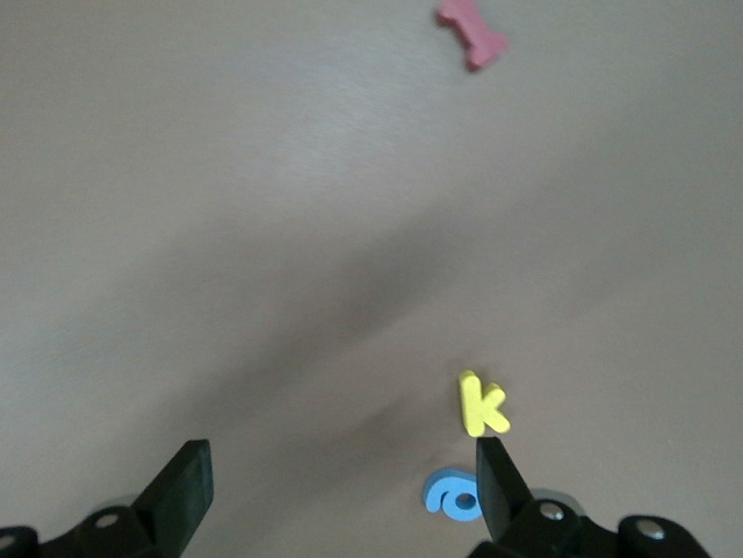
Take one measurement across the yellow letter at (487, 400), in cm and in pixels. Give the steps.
Real span ≈ 2.3 cm
Endpoints: (461, 405), (505, 398)
Span in pixels = sqrt((505 - 461)^2 + (405 - 398)^2) = 45 px
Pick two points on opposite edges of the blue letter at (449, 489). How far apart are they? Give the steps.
Real span ≈ 2.9 cm
Endpoints: (446, 467), (454, 520)
Span in pixels = sqrt((454 - 446)^2 + (520 - 467)^2) = 54 px
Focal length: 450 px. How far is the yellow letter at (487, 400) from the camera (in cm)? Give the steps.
Depth = focal length * real span / span in pixels = 450 * 2.3 / 45 = 23.0 cm
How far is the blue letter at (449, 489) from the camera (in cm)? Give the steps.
Depth = focal length * real span / span in pixels = 450 * 2.9 / 54 = 24.2 cm
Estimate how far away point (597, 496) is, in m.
0.249
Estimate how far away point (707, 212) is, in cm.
22.3
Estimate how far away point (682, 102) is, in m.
0.212
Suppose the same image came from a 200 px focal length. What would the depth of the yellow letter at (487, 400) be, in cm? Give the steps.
Depth = focal length * real span / span in pixels = 200 * 2.3 / 45 = 10.2 cm
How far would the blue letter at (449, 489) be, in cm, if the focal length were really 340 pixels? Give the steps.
Depth = focal length * real span / span in pixels = 340 * 2.9 / 54 = 18.3 cm
